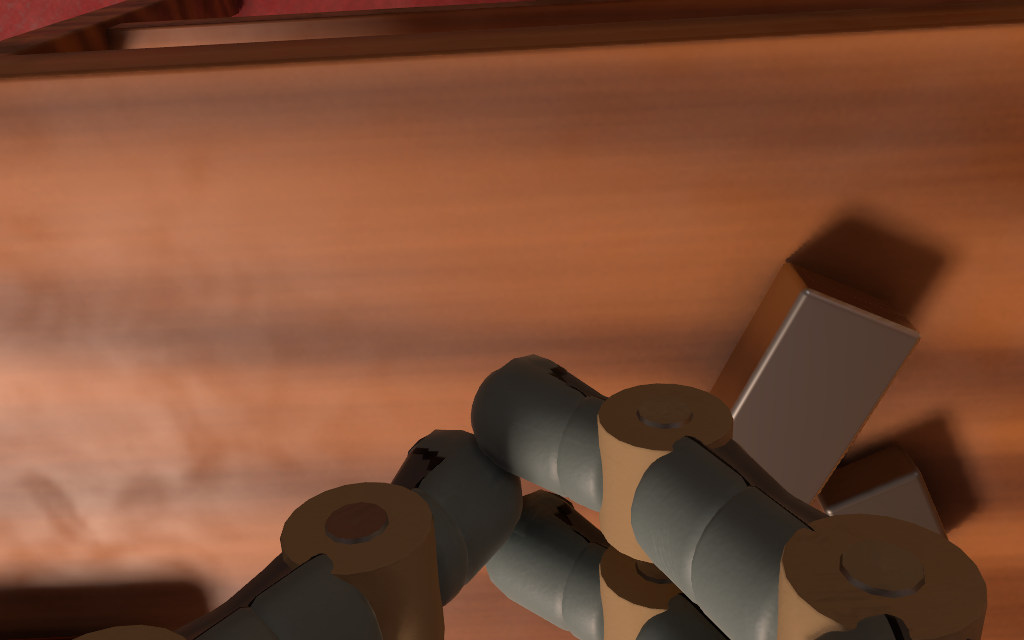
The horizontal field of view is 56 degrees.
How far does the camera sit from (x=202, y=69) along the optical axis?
0.756 feet

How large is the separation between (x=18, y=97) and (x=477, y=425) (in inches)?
7.21

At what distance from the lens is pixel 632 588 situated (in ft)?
0.334

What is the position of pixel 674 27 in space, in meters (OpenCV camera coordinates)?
(0.042, -0.075, 0.244)

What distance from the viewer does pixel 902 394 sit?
269 millimetres

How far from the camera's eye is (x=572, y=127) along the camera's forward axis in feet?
0.777

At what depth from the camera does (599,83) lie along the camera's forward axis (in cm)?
23.2

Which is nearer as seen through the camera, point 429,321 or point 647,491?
point 647,491

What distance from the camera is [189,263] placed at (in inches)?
9.88

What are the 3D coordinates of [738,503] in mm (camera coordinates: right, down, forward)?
(20, 16, 82)

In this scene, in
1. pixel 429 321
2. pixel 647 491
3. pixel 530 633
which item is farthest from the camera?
pixel 530 633

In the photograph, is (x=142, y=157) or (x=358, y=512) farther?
(x=142, y=157)

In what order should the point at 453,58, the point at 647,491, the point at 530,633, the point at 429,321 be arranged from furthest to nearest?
the point at 530,633, the point at 429,321, the point at 453,58, the point at 647,491

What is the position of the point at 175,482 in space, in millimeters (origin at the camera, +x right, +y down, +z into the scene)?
(-99, 48, 280)

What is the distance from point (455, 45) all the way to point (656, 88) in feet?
0.166

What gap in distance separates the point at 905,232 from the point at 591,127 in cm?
8.7

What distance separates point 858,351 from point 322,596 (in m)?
0.186

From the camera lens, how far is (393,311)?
257mm

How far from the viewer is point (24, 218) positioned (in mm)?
245

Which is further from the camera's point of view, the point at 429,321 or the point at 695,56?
the point at 429,321

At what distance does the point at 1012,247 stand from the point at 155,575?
0.865 feet

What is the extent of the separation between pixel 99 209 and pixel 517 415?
0.181 m

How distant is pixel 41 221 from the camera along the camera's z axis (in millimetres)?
246
